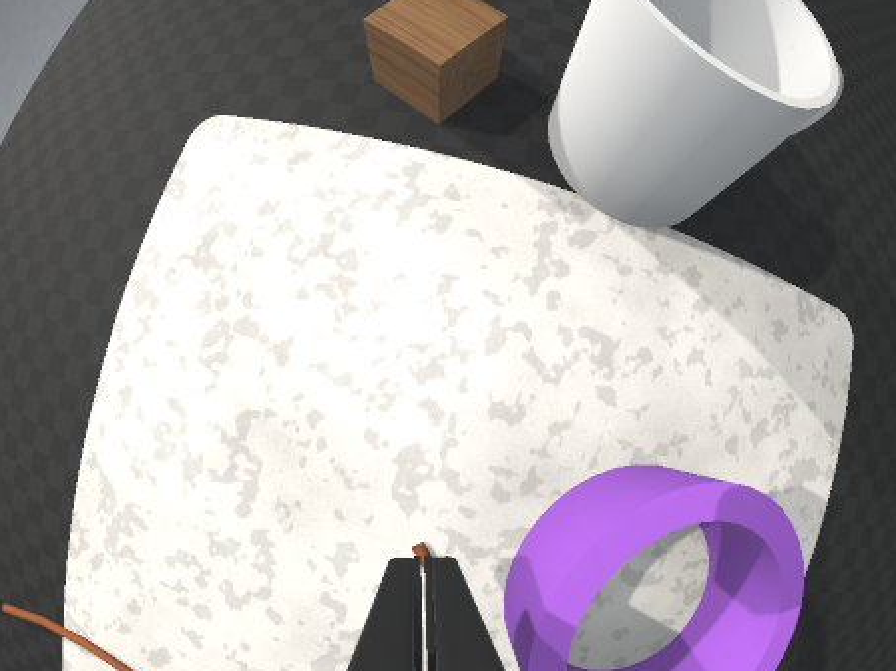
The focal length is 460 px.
(1) sideways + vertical offset from gripper axis to the mug
[1] left by 6.7 cm, up by 11.8 cm [2] right by 6.7 cm, up by 11.8 cm [3] right by 6.7 cm, down by 11.8 cm [4] left by 6.7 cm, down by 11.8 cm
Solution: 2
(2) To point my fingers straight at the cube, up or down in my image?
[1] up [2] down
Solution: 1
(3) Work out how far left or right the roll of tape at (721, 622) is from the claw.
[1] right by 11.4 cm [2] left by 11.4 cm
Solution: 1
(4) how far to the spot at (48, 375) from the fingertips
[1] 18.5 cm [2] 8.9 cm
Solution: 1
